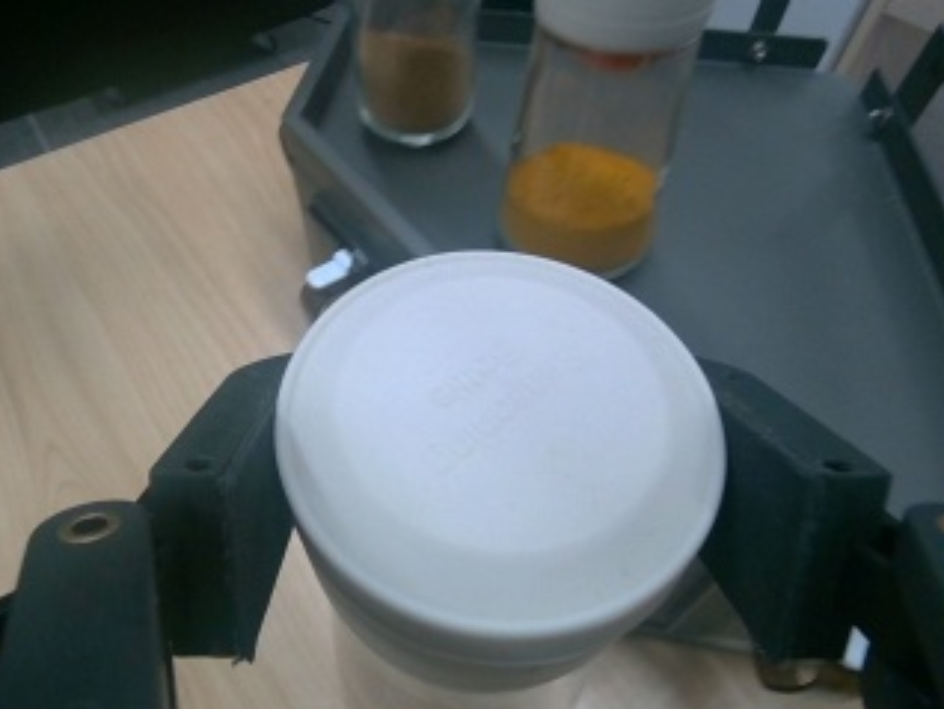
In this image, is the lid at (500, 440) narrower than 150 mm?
yes
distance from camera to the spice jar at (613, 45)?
approximately 206 mm
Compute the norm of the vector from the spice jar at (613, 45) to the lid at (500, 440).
approximately 170 mm
